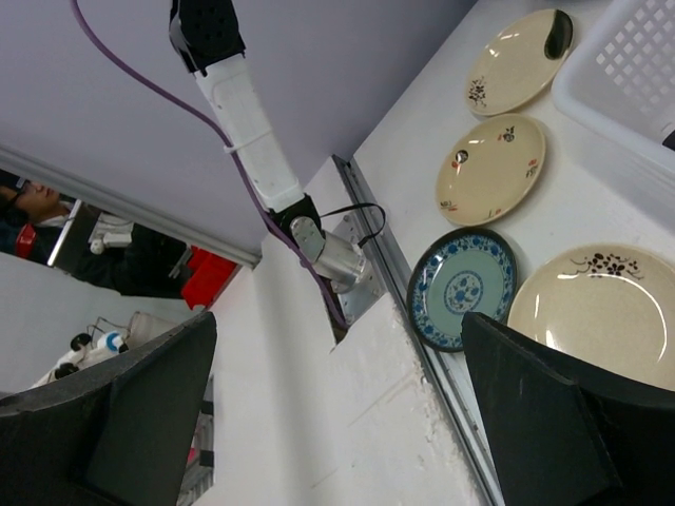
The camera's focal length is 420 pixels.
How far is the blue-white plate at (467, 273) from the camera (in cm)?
49.5
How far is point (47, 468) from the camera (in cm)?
6.4
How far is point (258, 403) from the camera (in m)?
0.736
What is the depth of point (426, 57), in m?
0.761
